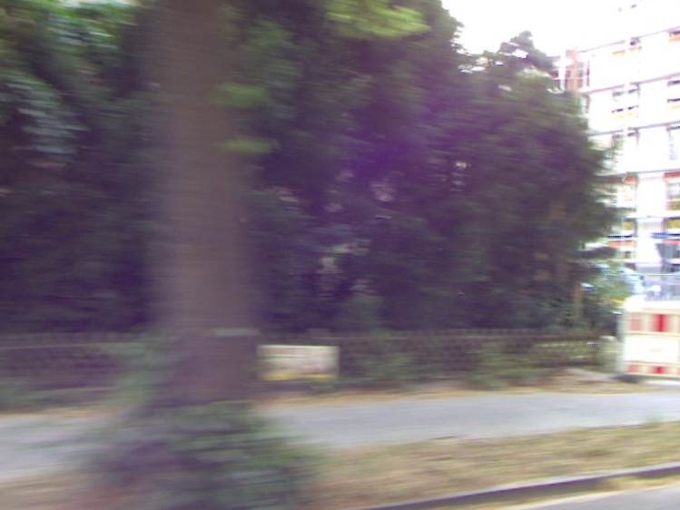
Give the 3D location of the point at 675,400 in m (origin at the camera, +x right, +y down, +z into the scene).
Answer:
(3.80, 1.60, 10.43)

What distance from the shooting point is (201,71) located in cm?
565

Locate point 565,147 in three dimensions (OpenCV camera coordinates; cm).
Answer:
(330, -152, 1346)

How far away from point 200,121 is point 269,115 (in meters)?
6.84

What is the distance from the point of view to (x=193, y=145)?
5.58 meters

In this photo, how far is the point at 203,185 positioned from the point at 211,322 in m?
0.85

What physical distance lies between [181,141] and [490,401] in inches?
224

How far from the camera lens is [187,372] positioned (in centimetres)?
560

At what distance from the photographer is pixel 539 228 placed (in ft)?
50.7

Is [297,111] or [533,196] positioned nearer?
[297,111]

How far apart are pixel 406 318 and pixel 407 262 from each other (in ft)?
2.92

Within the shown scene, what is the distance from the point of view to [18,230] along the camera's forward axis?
441 inches

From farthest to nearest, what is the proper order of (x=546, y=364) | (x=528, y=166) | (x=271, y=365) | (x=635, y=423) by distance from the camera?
(x=528, y=166)
(x=546, y=364)
(x=271, y=365)
(x=635, y=423)

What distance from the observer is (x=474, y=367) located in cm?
1196

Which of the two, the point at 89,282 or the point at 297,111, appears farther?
the point at 297,111

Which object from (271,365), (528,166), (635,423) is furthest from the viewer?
(528,166)

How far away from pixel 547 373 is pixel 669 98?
3245 cm

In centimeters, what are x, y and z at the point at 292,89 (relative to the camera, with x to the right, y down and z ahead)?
(-74, -243, 1368)

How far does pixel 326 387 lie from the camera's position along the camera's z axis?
1060 centimetres

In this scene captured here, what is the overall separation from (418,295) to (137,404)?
25.5 ft

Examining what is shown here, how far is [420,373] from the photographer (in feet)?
38.4

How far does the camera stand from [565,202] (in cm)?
1429
